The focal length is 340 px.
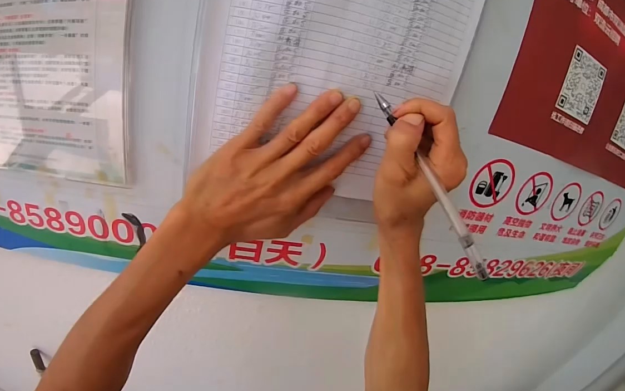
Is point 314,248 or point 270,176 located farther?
point 314,248

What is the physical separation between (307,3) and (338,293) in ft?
1.095

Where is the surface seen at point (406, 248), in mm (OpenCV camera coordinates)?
(83, 46, 290)

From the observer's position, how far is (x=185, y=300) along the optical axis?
0.406m

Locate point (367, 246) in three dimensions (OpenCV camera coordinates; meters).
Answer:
(0.061, 0.057, 0.372)

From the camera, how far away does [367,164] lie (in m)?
0.293

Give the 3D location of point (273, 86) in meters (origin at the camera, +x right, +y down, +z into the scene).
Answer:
(-0.028, -0.082, 0.247)

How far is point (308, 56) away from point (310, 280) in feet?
0.835

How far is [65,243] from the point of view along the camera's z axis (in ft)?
1.064

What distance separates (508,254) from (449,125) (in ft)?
0.985

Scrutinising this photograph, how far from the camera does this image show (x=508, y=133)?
1.008 feet

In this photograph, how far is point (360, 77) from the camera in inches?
9.93

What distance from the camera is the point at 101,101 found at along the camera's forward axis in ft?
0.754

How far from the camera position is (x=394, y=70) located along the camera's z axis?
252mm

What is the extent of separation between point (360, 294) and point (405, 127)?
271 mm

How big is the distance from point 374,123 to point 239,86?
0.115 metres

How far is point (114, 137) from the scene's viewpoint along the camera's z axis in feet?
0.822

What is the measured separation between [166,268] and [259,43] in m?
0.185

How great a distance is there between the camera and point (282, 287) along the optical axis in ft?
1.295
